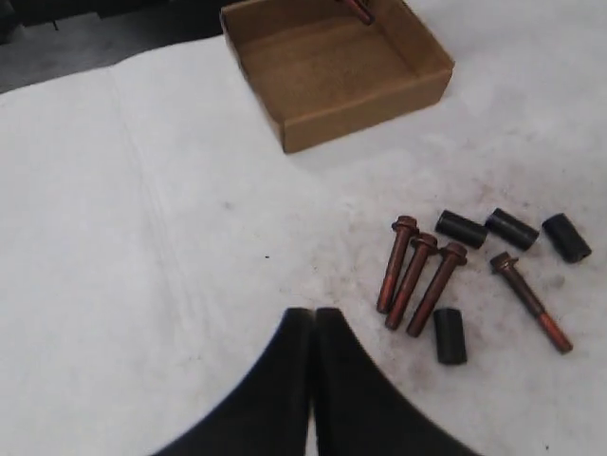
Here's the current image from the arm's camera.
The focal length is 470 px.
What is the depth value of the spot at x=316, y=381, in cm?
Answer: 9.7
What is the depth value of the spot at x=82, y=281, in cm?
Answer: 33.6
How much distance lies between the spot at x=272, y=156 and the spot at x=316, y=381, point to point, in cm?
Answer: 30.7
